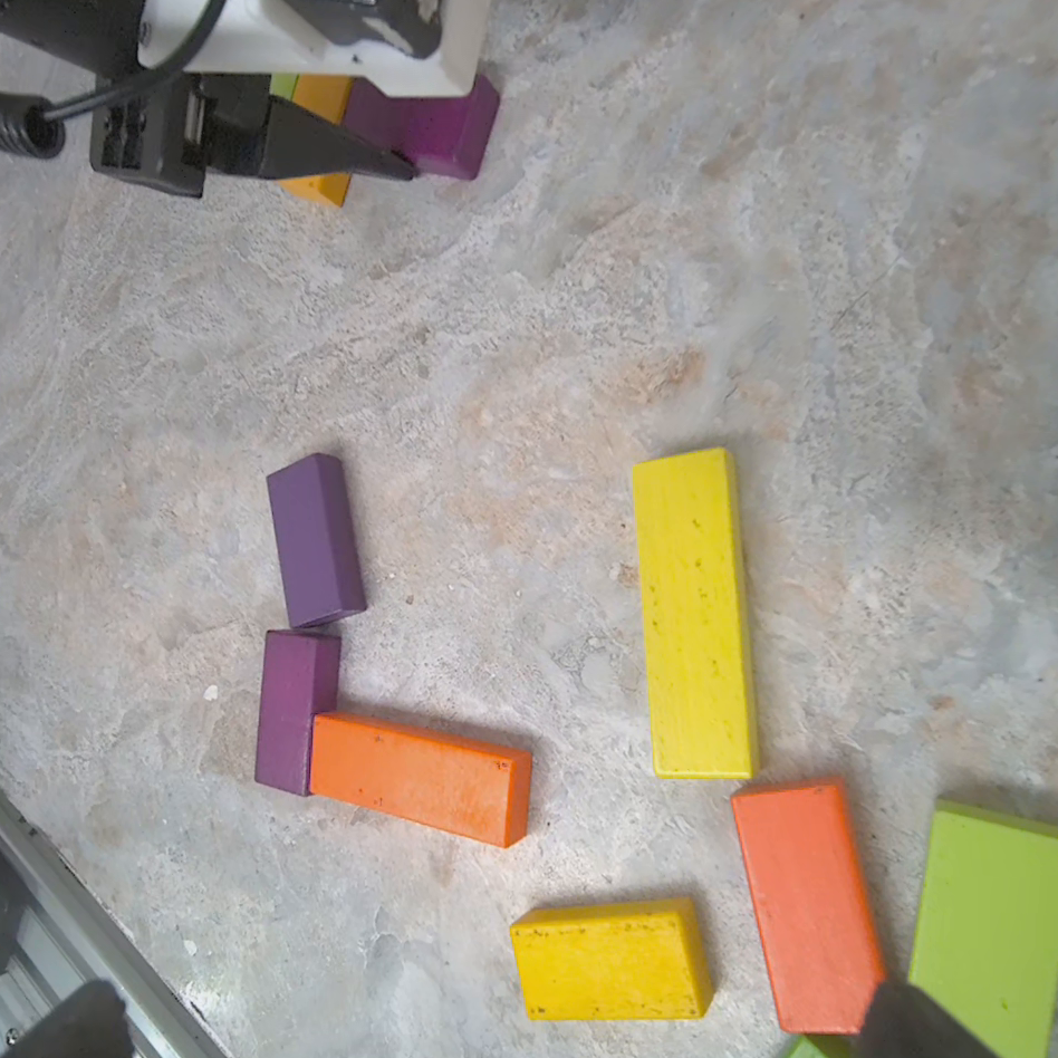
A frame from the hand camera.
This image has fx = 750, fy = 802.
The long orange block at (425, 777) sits 27.2 centimeters from the camera.
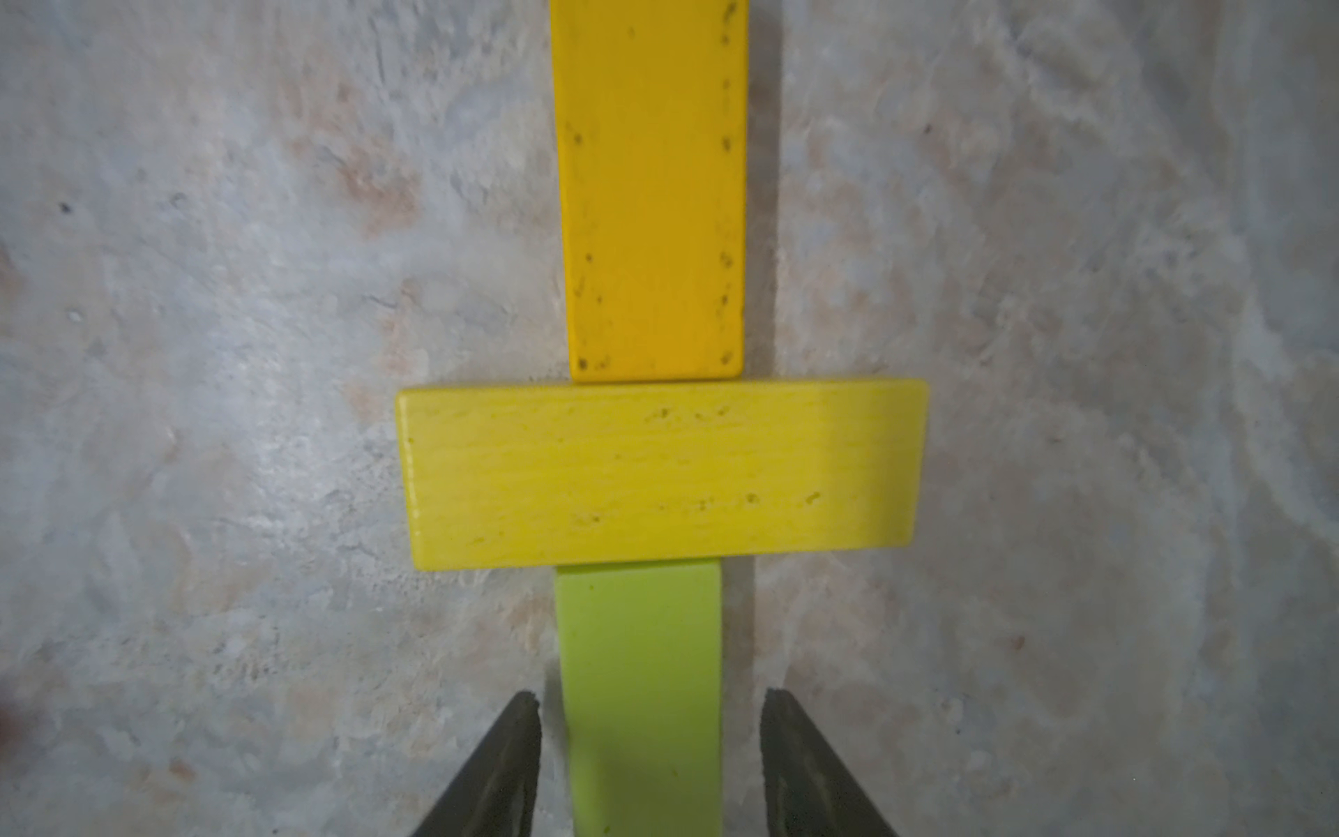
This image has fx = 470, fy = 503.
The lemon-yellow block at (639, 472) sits 8.3 centimeters from the camera.
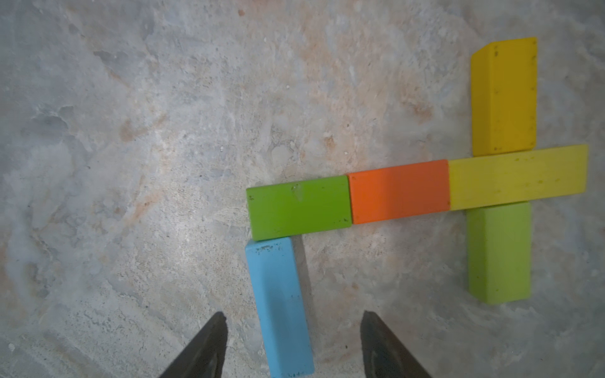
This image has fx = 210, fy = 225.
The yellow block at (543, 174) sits 14.1 centimeters from the camera.
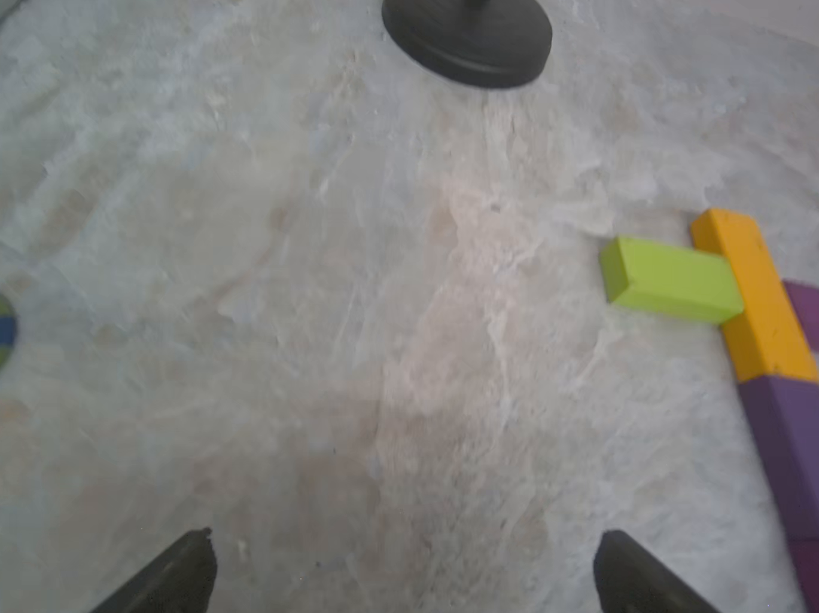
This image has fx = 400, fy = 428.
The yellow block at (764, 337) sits 18.2 centimeters from the camera.
